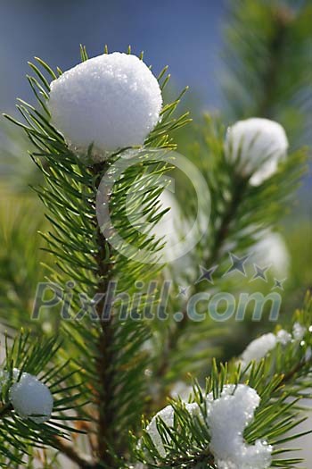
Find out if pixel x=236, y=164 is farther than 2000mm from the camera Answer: no
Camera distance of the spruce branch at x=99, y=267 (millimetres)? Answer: 624mm
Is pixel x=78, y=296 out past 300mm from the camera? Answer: yes
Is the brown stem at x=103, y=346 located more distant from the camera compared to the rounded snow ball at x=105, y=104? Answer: yes
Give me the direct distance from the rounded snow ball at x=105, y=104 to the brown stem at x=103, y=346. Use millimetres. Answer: 178mm
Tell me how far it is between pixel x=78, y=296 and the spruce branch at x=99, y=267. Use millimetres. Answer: 41mm
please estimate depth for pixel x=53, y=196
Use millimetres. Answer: 599mm
